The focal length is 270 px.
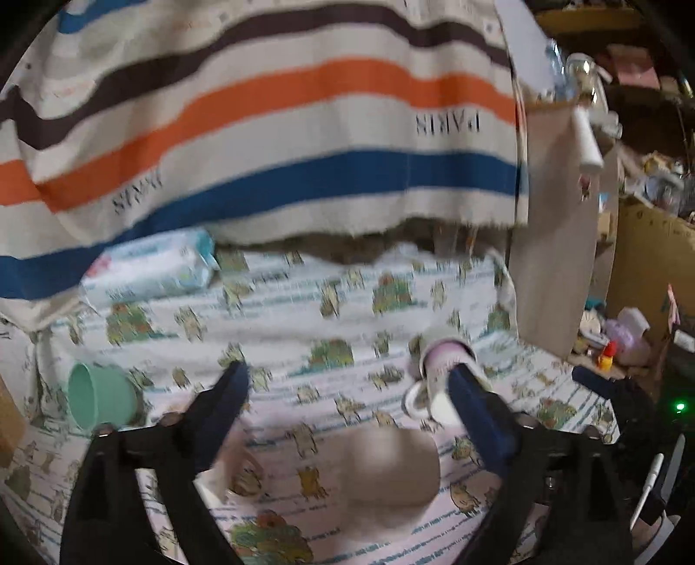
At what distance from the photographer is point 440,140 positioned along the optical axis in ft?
1.23

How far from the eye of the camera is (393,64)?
0.919ft

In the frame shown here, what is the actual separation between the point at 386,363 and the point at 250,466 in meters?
0.27

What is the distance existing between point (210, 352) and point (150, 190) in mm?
264

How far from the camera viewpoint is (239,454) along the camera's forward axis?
0.21m

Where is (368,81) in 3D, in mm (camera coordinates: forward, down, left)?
(276, -279, -30)

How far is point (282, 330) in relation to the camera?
0.36m

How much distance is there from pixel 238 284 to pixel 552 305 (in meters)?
0.56

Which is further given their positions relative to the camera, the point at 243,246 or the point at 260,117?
the point at 243,246

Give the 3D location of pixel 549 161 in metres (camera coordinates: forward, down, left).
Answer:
(0.357, -0.247, -0.389)

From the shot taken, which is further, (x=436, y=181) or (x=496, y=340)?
(x=496, y=340)

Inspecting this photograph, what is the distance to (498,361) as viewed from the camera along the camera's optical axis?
16.49 inches

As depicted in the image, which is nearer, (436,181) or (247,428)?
(247,428)

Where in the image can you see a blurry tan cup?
(374,474)

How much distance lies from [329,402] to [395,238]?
1.163ft

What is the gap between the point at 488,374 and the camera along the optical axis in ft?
1.25

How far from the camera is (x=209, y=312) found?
0.32m

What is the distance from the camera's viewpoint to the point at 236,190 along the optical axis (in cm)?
33.8
